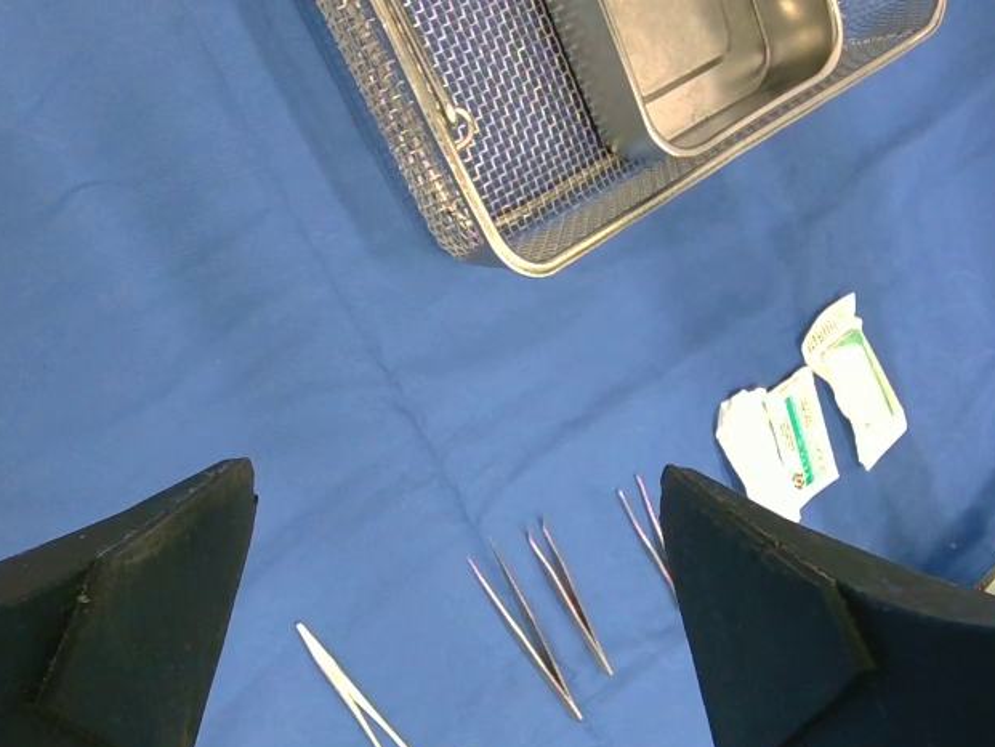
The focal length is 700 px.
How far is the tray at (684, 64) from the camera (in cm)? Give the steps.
Actual size ≈ 13.9 cm
Opposite edges: (579, 79), (821, 79)
Size in the image = 821 - 579 = 242 px
Depth = focal length × actual size / size in the image = 700 × 13.9 / 242 = 40.2 cm
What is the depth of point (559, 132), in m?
0.373
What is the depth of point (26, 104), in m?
0.268
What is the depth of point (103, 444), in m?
0.292
